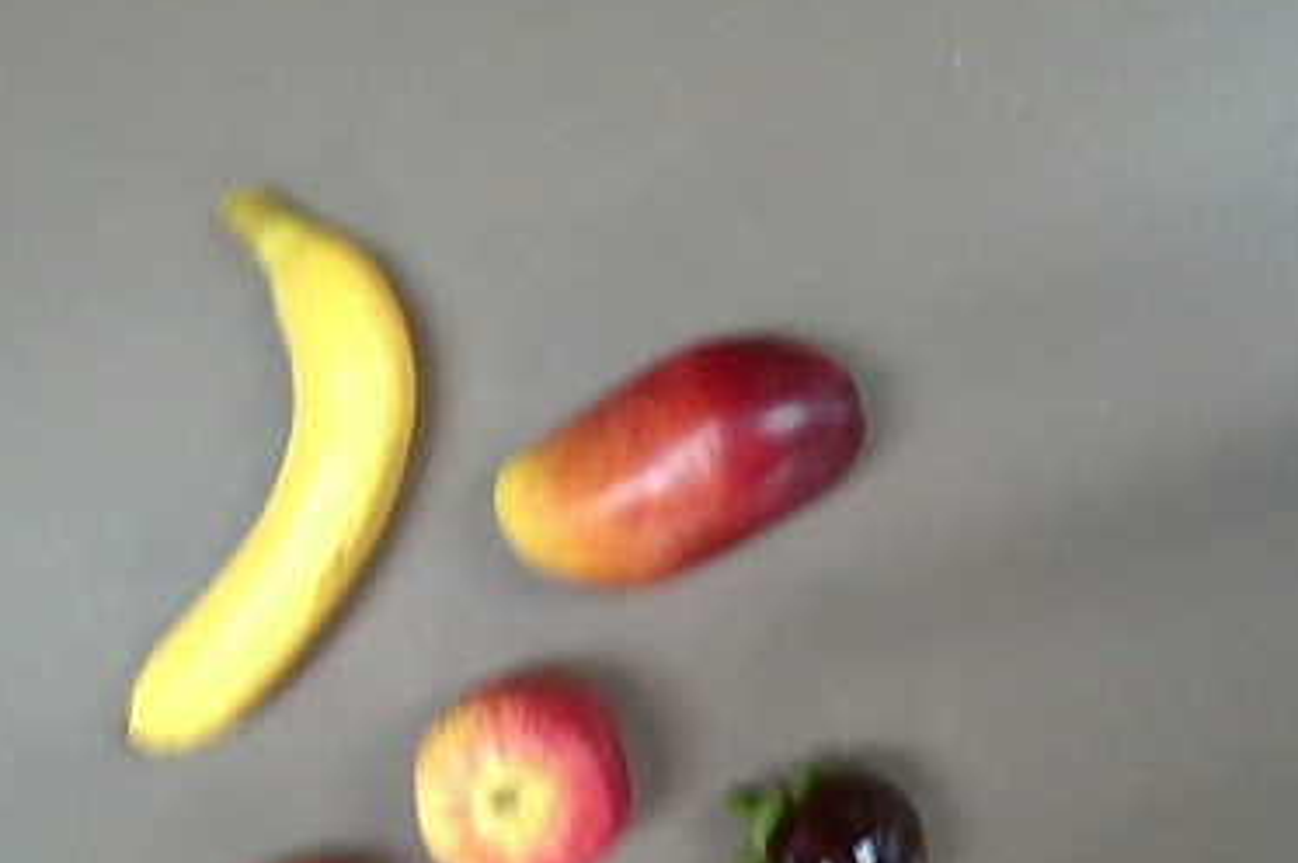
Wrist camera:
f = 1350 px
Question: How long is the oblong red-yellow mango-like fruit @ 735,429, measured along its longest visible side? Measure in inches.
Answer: I'd guess 5 inches.

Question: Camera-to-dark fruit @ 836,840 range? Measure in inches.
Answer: 17 inches from the camera.

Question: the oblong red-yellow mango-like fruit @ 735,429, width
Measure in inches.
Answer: Best guess: 2 inches.

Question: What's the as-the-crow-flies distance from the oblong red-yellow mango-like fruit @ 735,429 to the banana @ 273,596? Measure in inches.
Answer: It's about 6 inches.

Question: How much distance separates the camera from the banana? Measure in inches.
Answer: It's 17 inches away.

